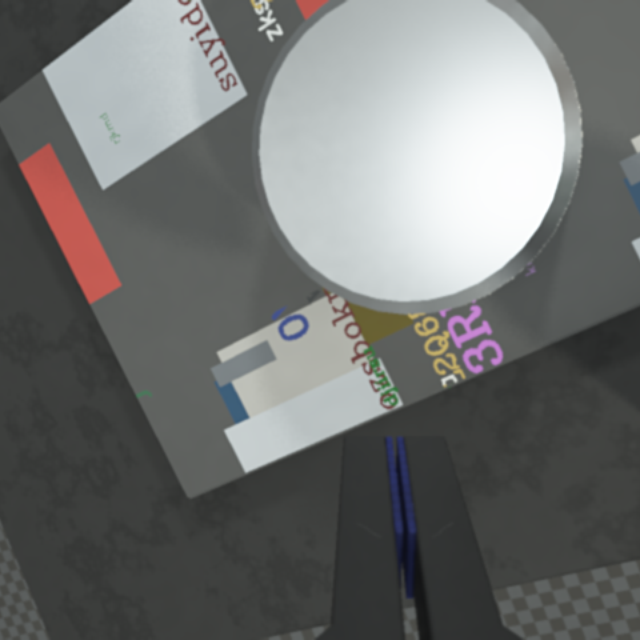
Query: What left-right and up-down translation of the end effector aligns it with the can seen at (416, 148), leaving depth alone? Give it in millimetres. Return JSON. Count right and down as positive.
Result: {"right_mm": 7, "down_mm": -56}
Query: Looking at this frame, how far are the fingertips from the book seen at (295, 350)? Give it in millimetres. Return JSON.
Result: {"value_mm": 90}
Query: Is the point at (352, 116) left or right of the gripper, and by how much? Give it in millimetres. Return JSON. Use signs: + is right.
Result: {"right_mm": -9}
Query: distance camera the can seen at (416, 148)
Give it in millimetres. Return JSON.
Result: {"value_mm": 176}
